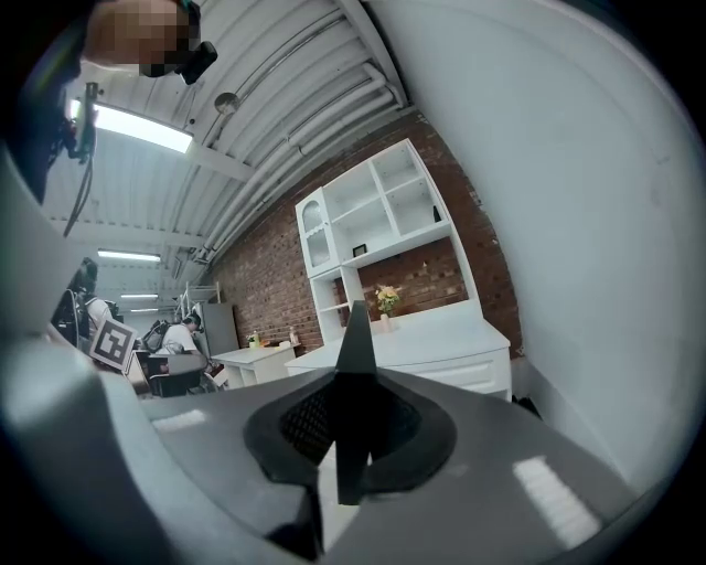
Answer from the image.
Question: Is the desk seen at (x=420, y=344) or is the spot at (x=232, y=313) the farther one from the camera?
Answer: The farther one is the spot at (x=232, y=313).

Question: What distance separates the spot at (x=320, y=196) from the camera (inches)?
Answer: Somewhere near 45.3 inches.

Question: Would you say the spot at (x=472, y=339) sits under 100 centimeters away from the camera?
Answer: yes

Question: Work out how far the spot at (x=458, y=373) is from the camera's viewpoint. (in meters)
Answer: Estimated at 0.430 meters.

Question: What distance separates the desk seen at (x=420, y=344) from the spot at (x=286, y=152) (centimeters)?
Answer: Looks like 187.5 centimeters.

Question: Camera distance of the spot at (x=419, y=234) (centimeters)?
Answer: Roughly 83.3 centimeters from the viewpoint.

